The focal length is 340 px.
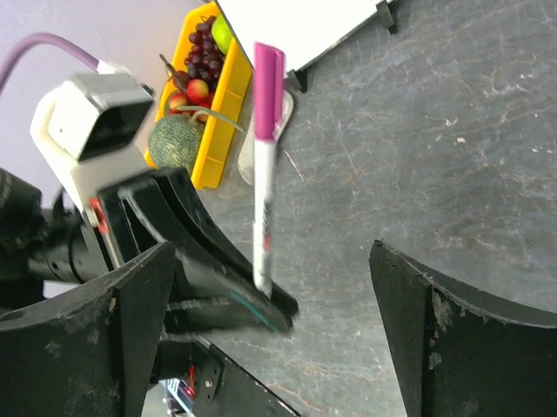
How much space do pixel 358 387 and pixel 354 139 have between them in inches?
11.59

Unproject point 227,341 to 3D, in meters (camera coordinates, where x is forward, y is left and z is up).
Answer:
(0.538, 0.078, -0.211)

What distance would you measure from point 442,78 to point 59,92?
36.5 centimetres

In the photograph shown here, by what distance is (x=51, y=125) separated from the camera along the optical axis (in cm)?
17.2

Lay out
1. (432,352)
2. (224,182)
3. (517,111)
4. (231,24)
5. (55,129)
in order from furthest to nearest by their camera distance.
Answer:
(224,182)
(231,24)
(517,111)
(55,129)
(432,352)

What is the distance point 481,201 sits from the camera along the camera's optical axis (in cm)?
32.0

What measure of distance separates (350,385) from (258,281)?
0.830 ft

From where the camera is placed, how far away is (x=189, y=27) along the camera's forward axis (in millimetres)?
746

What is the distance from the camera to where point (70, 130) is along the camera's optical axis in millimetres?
169

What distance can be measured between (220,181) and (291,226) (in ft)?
0.688

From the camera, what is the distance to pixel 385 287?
4.88 inches

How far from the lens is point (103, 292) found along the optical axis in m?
0.084

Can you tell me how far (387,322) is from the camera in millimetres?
123

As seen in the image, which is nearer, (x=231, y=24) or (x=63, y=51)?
(x=231, y=24)

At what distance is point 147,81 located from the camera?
2.556ft

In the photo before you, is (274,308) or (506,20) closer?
(274,308)

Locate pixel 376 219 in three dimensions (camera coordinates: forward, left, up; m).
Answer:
(0.395, -0.115, -0.012)

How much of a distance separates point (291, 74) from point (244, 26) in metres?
0.108

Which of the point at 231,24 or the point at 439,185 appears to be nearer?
the point at 439,185

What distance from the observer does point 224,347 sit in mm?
540

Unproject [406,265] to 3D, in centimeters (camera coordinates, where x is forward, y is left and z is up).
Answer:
(10.9, -4.2, -1.8)

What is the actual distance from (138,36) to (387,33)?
57.3 cm

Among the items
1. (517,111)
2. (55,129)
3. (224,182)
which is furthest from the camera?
(224,182)
